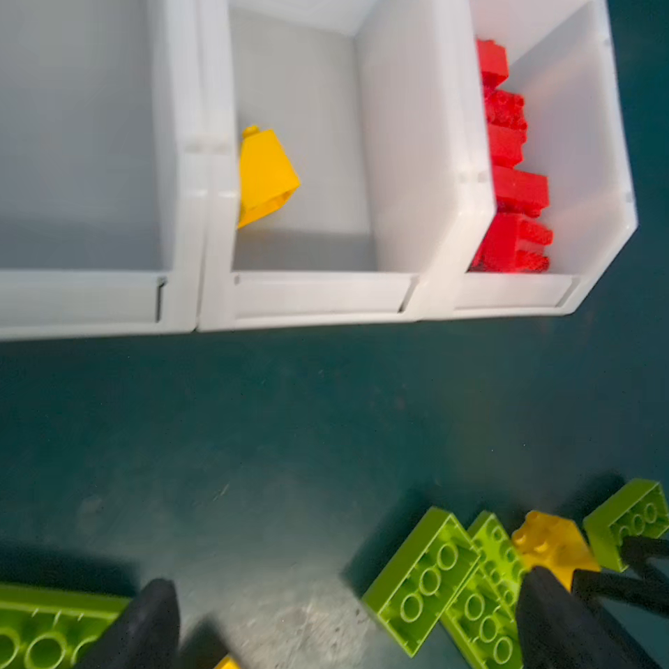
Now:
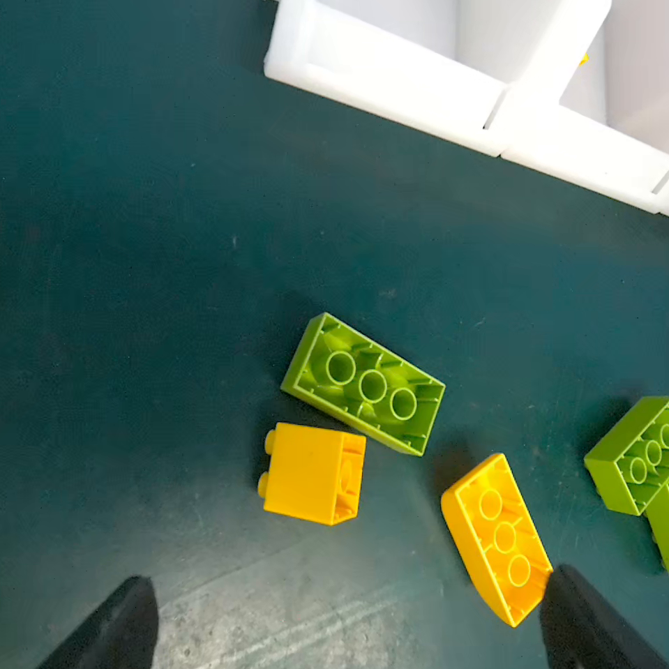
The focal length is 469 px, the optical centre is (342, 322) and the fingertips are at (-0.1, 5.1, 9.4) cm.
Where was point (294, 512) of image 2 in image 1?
out of view
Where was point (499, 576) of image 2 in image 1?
out of view
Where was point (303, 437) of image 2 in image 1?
out of view
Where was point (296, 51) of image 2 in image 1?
out of view
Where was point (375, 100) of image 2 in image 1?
out of view
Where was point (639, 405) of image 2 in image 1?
[419, 526]
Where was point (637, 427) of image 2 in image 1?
[412, 557]
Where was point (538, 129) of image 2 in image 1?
[223, 303]
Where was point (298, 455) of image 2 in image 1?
out of view
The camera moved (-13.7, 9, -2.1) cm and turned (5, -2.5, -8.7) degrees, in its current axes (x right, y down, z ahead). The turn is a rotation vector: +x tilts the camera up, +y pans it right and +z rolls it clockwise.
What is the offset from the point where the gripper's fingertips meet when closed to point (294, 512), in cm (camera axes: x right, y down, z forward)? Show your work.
In image 1: out of view, so can't triangulate
Estimated depth ≈ 17.5 cm
Right of the camera ≈ -1.8 cm
Down from the camera ≈ 6.6 cm
Offset = (right, down, depth) - fingertips = (-1.8, 6.6, 17.5) - (-0.1, 5.1, 9.4) = (-1.7, 1.5, 8.1) cm
Between the fingers? no
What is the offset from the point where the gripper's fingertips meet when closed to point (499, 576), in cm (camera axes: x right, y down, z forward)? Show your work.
In image 1: out of view, so can't triangulate
Estimated depth ≈ 21.0 cm
Right of the camera ≈ 7.1 cm
Down from the camera ≈ 10.6 cm
Offset = (right, down, depth) - fingertips = (7.1, 10.6, 21.0) - (-0.1, 5.1, 9.4) = (7.2, 5.5, 11.6) cm
Between the fingers? no
